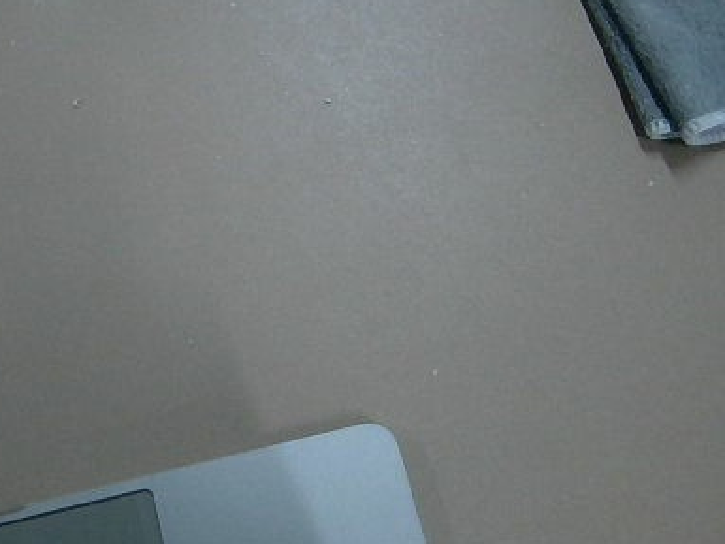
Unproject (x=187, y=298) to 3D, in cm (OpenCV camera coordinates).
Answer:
(-6.4, 1.0, 31.6)

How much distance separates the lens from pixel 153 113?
33.7cm

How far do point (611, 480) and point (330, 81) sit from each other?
0.183 meters

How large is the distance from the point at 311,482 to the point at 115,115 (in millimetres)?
161

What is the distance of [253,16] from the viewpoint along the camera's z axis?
0.355 metres

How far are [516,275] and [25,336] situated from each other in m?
0.182

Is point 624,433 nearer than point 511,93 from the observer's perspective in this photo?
Yes

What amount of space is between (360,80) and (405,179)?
0.152 ft

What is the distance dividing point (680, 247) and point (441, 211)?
3.58 inches

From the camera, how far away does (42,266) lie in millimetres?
313

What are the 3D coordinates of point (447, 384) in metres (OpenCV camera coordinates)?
(0.030, 0.041, 0.317)

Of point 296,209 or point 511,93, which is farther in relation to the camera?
point 511,93

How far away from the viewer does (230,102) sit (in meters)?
0.342

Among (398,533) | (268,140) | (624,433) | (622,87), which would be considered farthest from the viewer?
(622,87)

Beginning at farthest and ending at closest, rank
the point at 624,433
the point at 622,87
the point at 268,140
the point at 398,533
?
the point at 622,87 → the point at 268,140 → the point at 624,433 → the point at 398,533

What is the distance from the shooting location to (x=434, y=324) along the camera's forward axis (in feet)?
1.060

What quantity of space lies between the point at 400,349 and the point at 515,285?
50mm

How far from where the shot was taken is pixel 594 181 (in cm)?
34.8

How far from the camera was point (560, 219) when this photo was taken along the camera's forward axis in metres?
0.342

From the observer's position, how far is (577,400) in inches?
12.60

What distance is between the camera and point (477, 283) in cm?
33.0

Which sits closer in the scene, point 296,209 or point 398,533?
point 398,533

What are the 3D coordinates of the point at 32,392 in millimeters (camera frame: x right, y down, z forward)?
(-117, 43, 299)
